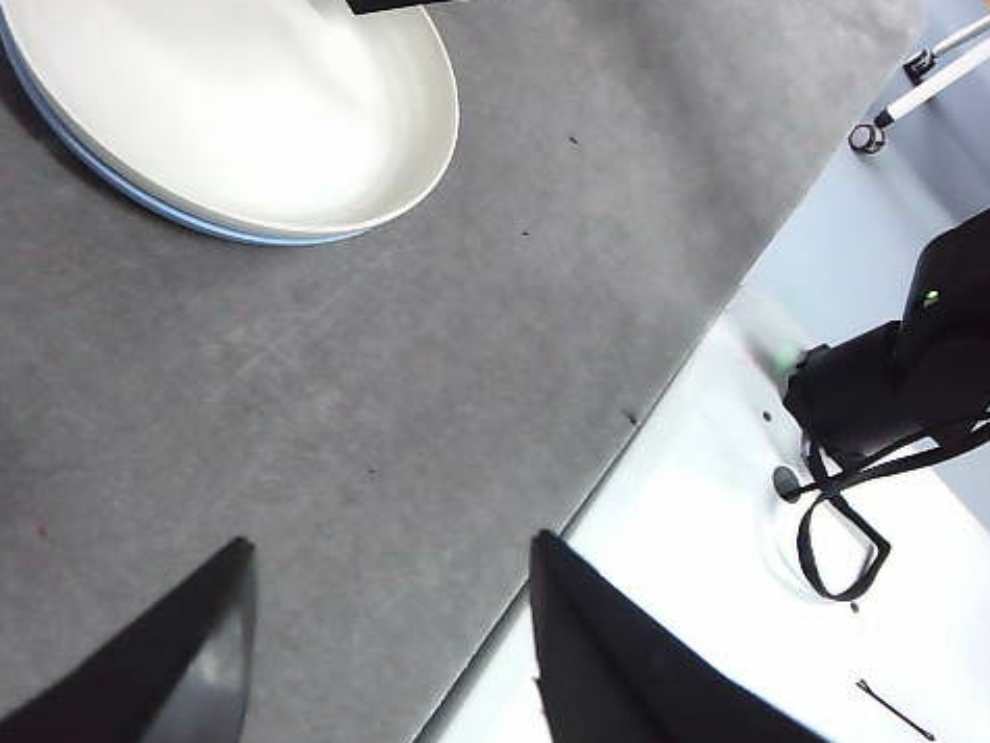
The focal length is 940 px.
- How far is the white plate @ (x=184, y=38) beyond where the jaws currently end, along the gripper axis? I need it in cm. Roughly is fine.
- 33 centimetres
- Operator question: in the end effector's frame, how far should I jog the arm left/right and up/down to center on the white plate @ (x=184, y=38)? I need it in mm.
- left by 93 millimetres, then up by 48 millimetres
